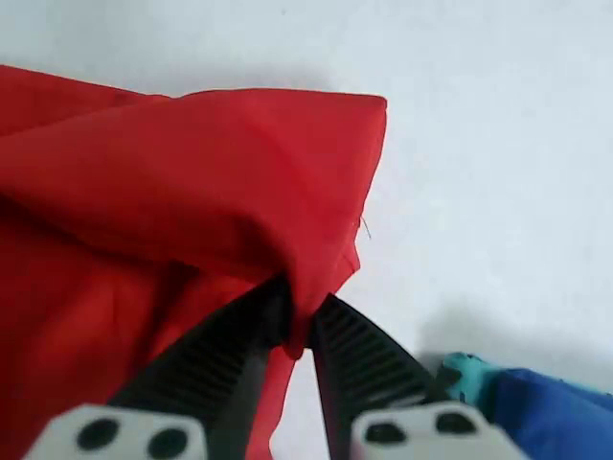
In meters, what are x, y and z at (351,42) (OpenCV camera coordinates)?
(0.015, -0.080, 0.185)

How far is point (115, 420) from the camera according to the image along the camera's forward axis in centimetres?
7.3

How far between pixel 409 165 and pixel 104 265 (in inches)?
4.98

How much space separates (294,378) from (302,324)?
5.3 centimetres

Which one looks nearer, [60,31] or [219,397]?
[219,397]

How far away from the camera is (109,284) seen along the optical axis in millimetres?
158

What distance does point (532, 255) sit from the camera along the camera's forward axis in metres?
0.189

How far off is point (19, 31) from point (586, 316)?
26.2 cm

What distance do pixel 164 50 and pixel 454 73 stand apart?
0.123m

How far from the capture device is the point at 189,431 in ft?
0.237

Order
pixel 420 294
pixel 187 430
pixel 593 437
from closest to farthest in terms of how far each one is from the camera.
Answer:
1. pixel 187 430
2. pixel 593 437
3. pixel 420 294

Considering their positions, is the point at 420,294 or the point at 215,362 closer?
the point at 215,362

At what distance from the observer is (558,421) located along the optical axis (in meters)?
0.143

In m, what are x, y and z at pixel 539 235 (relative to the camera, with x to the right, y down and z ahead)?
(0.098, 0.002, 0.190)

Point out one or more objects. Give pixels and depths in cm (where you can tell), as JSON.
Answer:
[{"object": "blue shirt", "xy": [546, 413], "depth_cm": 14.4}, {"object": "red shirt", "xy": [192, 183]}]

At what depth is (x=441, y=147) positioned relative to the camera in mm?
187

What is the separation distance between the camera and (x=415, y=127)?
7.33 inches

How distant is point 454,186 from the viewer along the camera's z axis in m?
0.187
